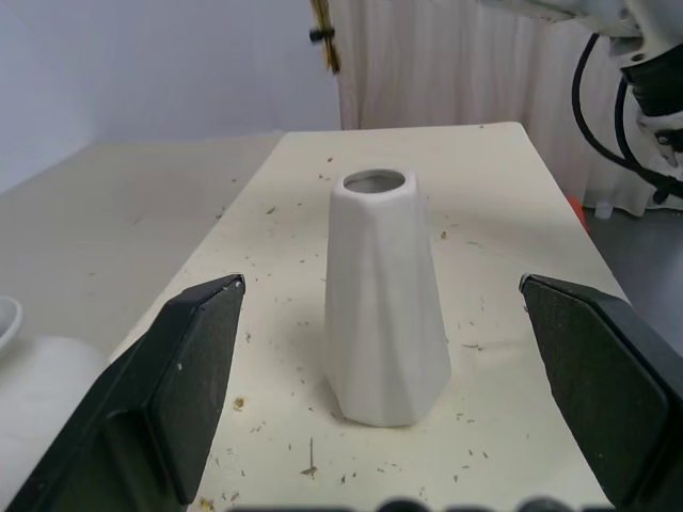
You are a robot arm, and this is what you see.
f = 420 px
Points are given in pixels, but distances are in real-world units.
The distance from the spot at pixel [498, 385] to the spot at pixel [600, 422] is 20 centimeters.
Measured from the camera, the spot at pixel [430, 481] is 22 centimeters away.
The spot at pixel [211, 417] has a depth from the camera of 8 centimeters.
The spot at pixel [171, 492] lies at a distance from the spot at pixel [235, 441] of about 20 centimeters.
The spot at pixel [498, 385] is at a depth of 26 centimeters.
